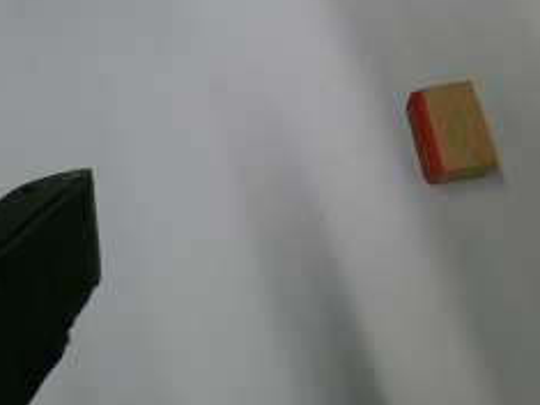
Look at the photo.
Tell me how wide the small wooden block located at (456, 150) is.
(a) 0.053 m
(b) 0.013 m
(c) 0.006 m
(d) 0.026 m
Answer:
d
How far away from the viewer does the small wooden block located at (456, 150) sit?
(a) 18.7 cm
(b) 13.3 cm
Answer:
a
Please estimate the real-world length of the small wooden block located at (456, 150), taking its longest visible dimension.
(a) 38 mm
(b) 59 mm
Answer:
a
